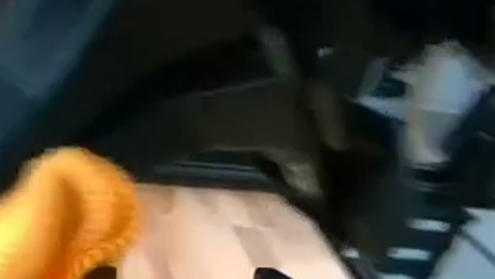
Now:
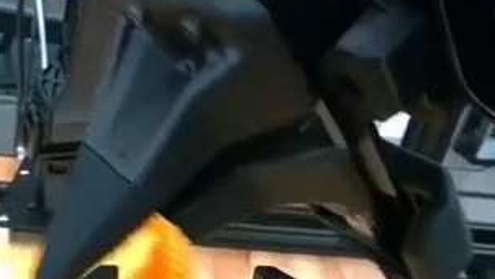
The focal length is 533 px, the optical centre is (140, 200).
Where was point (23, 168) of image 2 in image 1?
out of view
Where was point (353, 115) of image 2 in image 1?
moved
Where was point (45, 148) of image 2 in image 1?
out of view
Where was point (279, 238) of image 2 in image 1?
[193, 172]
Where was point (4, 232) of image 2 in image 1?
out of view
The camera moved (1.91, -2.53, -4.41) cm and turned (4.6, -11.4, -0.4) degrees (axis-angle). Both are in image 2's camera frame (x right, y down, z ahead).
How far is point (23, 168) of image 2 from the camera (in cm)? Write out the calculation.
Match in image 1: out of view, so can't triangulate
Depth by eye: about 63.3 cm
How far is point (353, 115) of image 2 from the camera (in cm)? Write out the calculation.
Match in image 1: it moved, so can't triangulate
Depth by eye: about 12.8 cm
